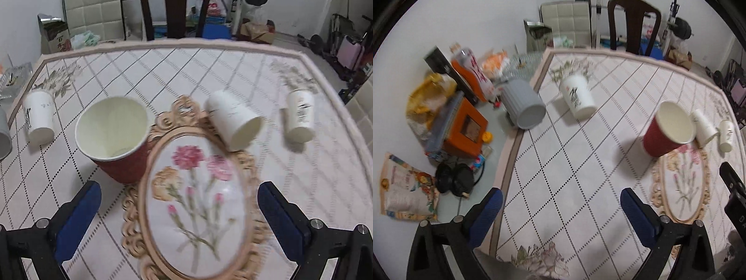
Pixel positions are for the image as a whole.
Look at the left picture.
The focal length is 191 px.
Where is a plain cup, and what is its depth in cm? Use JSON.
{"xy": [234, 121], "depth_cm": 26.3}
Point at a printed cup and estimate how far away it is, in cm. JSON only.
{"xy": [300, 115], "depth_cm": 28.9}
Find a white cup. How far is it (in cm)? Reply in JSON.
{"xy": [39, 115], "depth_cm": 26.7}
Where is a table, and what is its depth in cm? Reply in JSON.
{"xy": [334, 197], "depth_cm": 24.6}
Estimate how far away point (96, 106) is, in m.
0.209
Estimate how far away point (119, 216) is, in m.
0.234
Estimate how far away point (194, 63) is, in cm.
43.9
